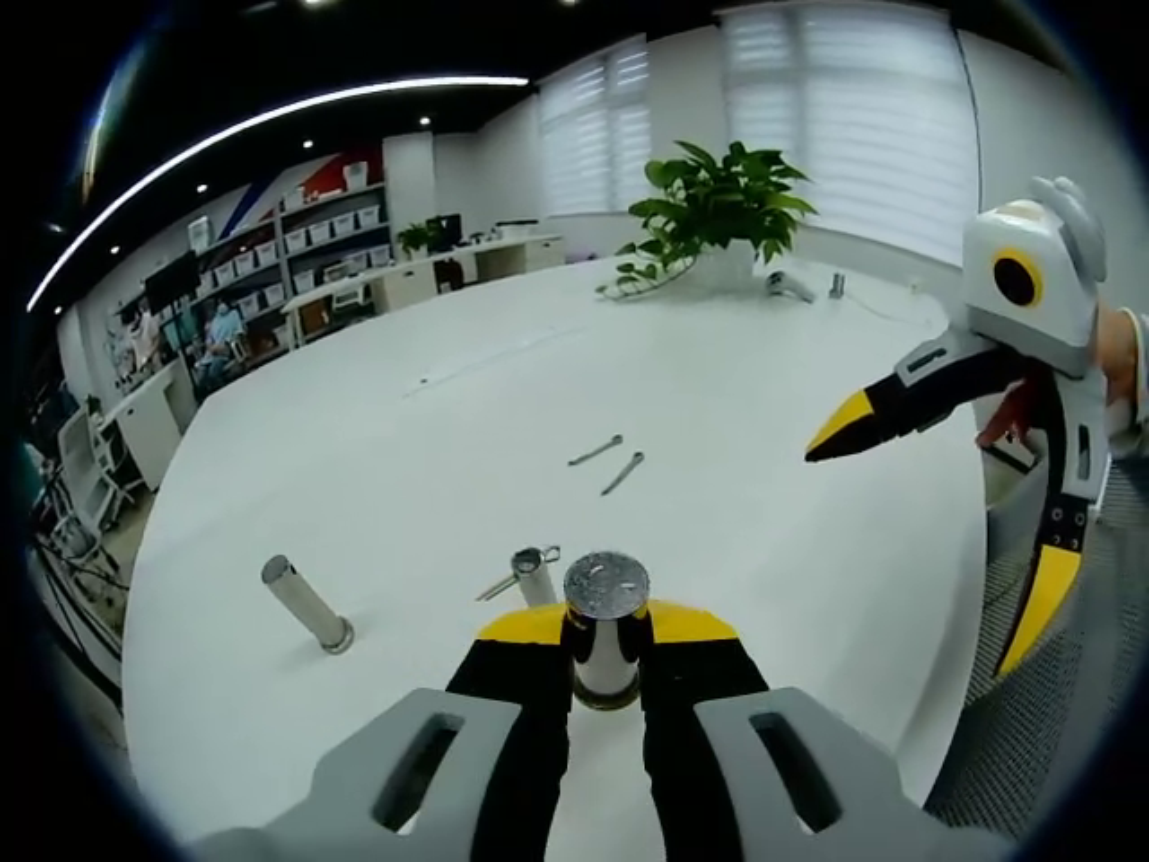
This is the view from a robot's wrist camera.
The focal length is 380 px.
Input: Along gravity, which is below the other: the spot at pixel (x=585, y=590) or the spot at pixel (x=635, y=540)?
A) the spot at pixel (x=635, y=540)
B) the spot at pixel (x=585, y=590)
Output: A
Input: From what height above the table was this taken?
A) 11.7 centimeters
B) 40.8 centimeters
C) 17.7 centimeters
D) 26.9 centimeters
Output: C
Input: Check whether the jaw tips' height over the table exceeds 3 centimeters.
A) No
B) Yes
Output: B
